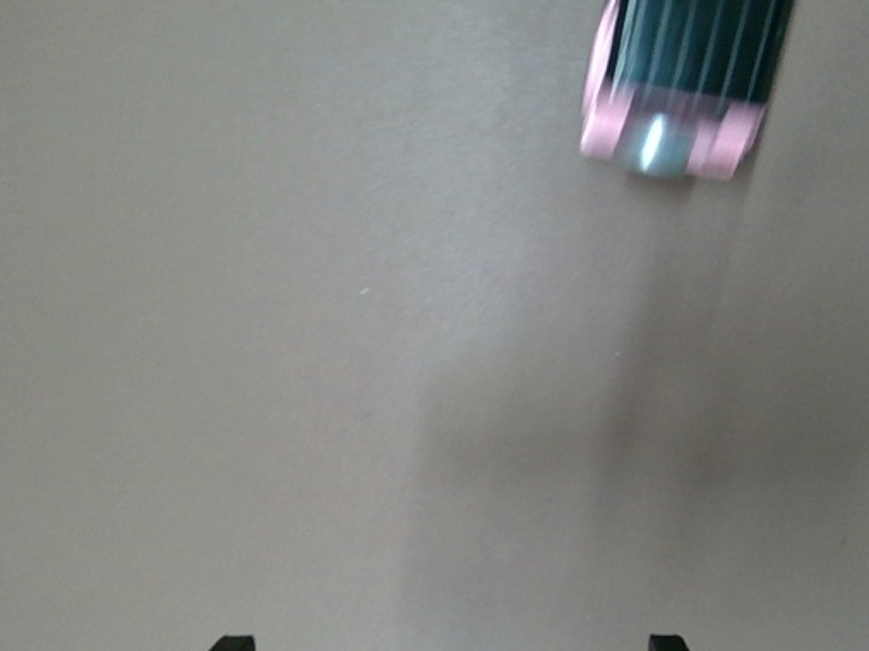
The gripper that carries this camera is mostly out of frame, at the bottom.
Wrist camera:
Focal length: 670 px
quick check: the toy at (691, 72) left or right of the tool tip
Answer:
Right, as far as I can tell.
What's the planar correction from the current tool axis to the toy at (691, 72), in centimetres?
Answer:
You'd move 5.9 centimetres right and 14.2 centimetres up.
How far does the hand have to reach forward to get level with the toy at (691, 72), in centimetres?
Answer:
Roughly 1.3 centimetres.
